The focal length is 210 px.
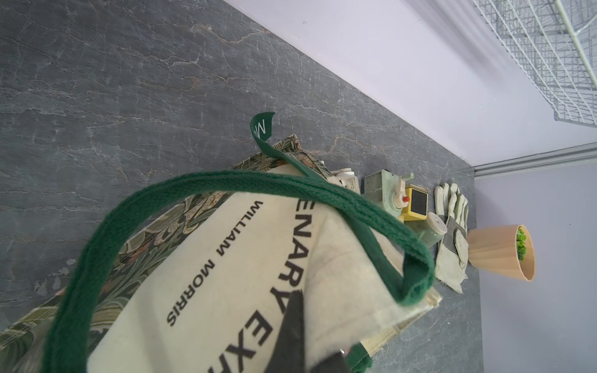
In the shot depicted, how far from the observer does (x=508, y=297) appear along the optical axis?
61.4 cm

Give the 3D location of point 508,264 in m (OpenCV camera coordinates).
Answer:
(0.544, 0.197, 0.546)

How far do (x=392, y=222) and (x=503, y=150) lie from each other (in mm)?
843

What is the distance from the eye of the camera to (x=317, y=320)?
71 millimetres

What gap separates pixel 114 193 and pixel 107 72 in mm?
143

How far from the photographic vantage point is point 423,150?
59.5cm

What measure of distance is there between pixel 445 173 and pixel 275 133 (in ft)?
1.862

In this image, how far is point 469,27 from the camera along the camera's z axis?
1.150 feet

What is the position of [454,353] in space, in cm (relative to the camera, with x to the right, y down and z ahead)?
(39.9, 41.1, 54.0)

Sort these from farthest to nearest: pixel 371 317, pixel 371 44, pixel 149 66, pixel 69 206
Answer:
pixel 371 44, pixel 149 66, pixel 69 206, pixel 371 317

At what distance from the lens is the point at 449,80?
17.52 inches

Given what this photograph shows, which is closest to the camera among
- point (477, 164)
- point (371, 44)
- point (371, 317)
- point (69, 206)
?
point (371, 317)

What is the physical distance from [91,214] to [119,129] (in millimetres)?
100

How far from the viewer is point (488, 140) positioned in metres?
0.622

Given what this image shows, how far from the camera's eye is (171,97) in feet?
0.968

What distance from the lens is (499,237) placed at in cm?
57.3

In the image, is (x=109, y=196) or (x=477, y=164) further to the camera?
(x=477, y=164)

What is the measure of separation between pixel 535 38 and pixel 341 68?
29.9 centimetres

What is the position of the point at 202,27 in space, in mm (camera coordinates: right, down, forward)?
(-154, -231, 330)

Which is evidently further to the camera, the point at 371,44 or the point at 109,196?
the point at 371,44

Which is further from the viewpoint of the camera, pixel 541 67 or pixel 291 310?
pixel 541 67

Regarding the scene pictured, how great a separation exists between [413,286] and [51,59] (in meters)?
0.401

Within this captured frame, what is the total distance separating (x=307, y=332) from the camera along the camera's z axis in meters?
0.068
